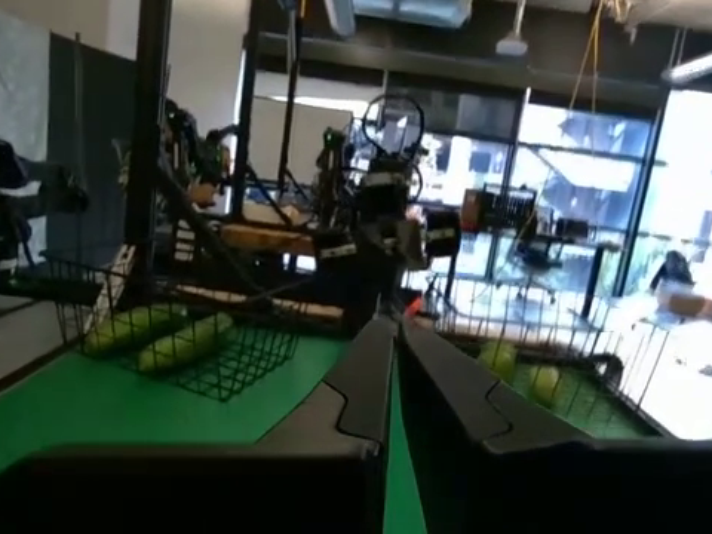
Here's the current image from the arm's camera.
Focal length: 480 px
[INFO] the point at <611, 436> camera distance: 58.0 centimetres
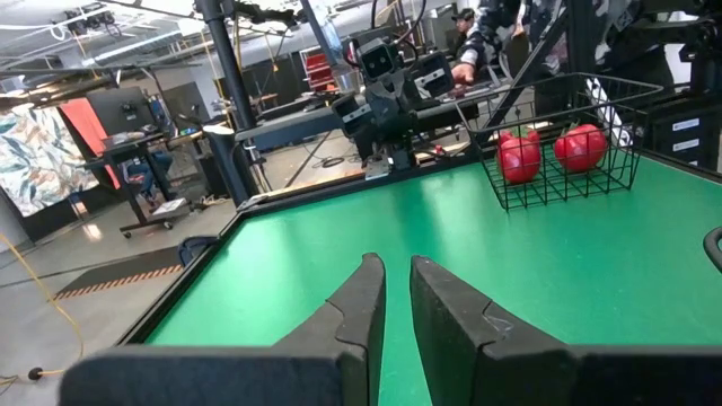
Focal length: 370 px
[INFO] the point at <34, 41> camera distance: 481.3 centimetres
